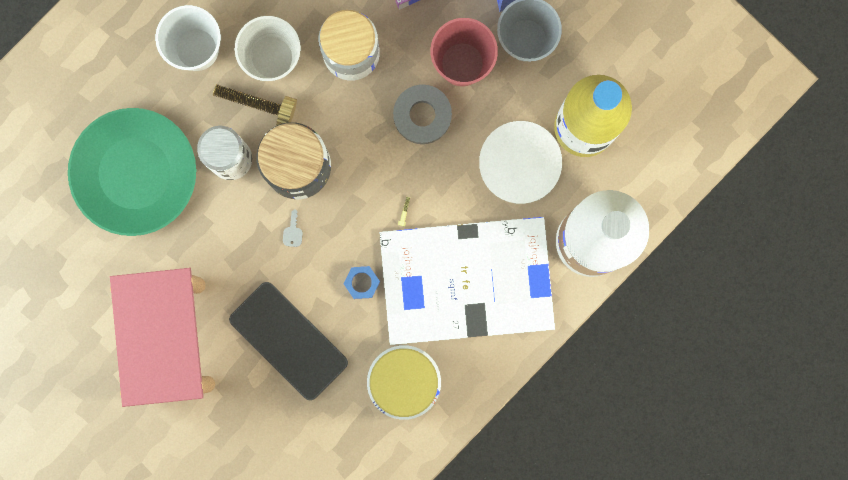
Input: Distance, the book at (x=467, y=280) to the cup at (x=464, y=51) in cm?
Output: 28 centimeters
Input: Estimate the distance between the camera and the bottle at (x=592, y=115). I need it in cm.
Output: 215 centimeters
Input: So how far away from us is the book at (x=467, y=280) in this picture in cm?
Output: 236 centimeters
